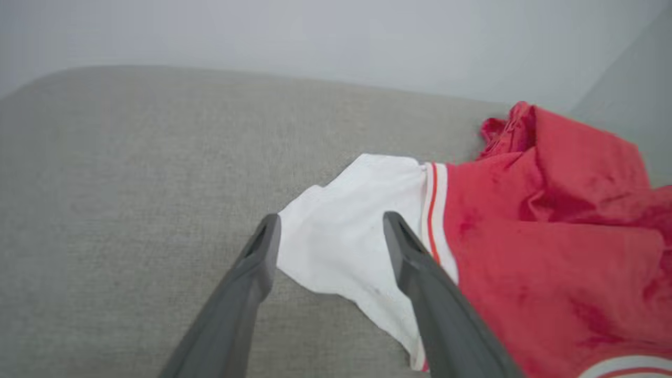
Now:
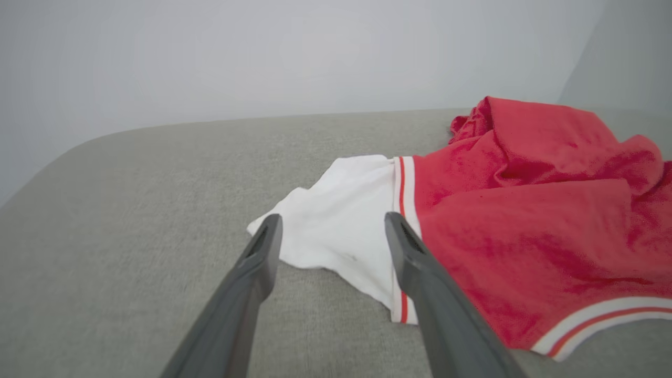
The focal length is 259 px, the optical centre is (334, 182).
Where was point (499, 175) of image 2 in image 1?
[533, 202]
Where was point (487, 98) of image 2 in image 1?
[533, 108]
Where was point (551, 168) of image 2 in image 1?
[592, 208]
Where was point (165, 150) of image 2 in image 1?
[150, 105]
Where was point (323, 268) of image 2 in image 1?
[340, 295]
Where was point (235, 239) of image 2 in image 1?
[237, 241]
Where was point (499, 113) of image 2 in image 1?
[544, 129]
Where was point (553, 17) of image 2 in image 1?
[599, 17]
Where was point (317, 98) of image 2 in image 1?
[331, 60]
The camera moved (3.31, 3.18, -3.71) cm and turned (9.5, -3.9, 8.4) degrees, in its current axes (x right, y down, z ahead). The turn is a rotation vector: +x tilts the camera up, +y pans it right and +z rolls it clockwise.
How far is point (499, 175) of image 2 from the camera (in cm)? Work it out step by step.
Same point in image 1: (533, 202)
Lens distortion: small
With the camera's turn undone = (533, 202) rotated by (-9.5, 3.9, -8.4) degrees = (571, 215)
Shift in x = 571 - 499 = 72 px
Pixels from centre = 571 - 334 = 237 px
Depth = (focal length * move right - pixels from centre * move ahead) / shift = (259 * 3.31 - 237 * (-3.71)) / 72 = (857.29 - (-879.27)) / 72 = 1736.56 / 72 = 24.1 cm
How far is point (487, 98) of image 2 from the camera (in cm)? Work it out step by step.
Same point in image 1: (533, 108)
Lens distortion: small
With the camera's turn undone = (533, 108) rotated by (-9.5, 3.9, -8.4) degrees = (543, 120)
Shift in x = 543 - 487 = 56 px
Pixels from centre = 543 - 334 = 209 px
Depth = (focal length * move right - pixels from centre * move ahead) / shift = (259 * 3.31 - 209 * (-3.71)) / 56 = (857.29 - (-775.39)) / 56 = 1632.68 / 56 = 29.2 cm
